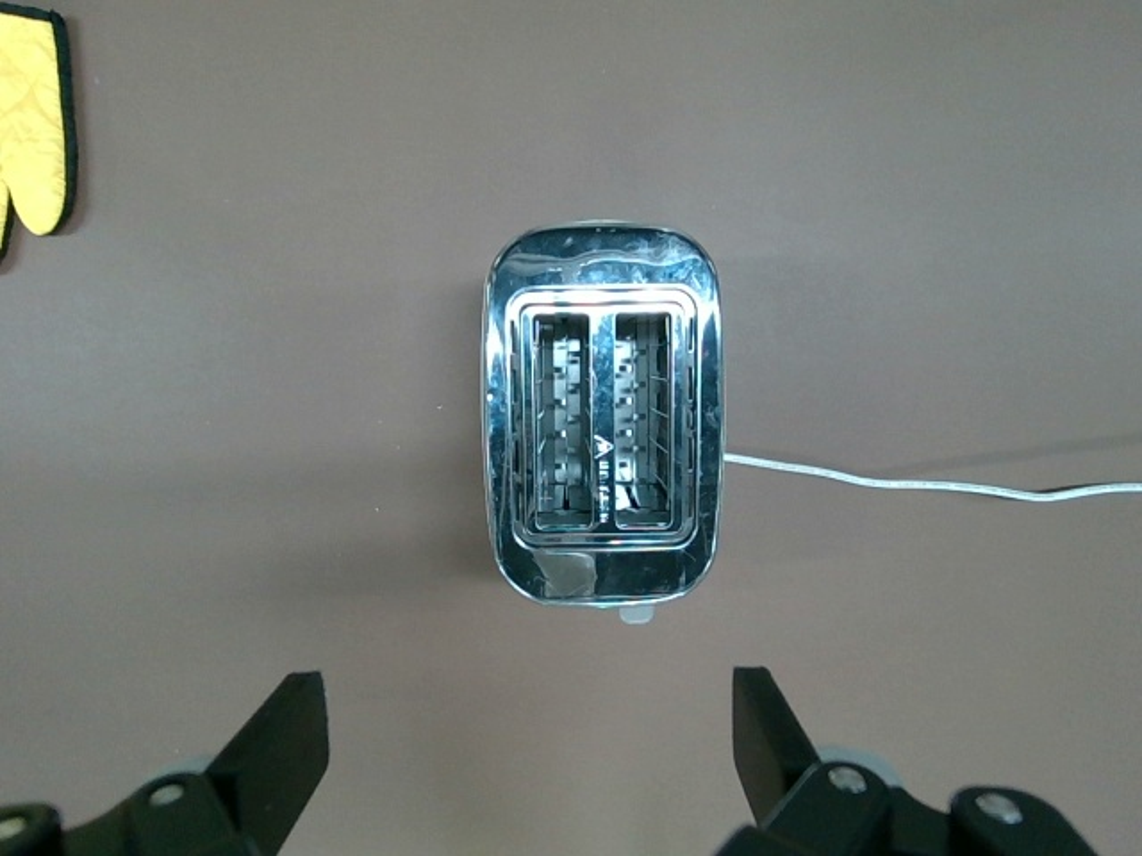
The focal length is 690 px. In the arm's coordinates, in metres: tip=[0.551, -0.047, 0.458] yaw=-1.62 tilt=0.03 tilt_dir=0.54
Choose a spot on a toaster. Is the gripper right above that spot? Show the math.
Toaster: at (602, 439)
Spot straight below the gripper: (562, 477)
Gap right in the image: about 0.027 m
Gap up in the image: about 0.028 m
Image right, in the arm's axes = (cos(yaw), sin(yaw)) = (cos(-1.62), sin(-1.62)) = (-0.049, -0.999)
Image up, in the arm's axes = (-sin(yaw), cos(yaw)) = (0.999, -0.049)
Move = gap right * image right + gap up * image up = 0.027 * (-0.049, -0.999) + 0.028 * (0.999, -0.049) = (0.027, -0.028) m
New position = tip + move = (0.551, -0.047) + (0.027, -0.028) = (0.578, -0.075) m
Distance to move = sqrt(0.027^2 + (-0.028)^2) = 0.039 m
Lined up (within 0.02 m)? 0.039 >= 0.02, so no
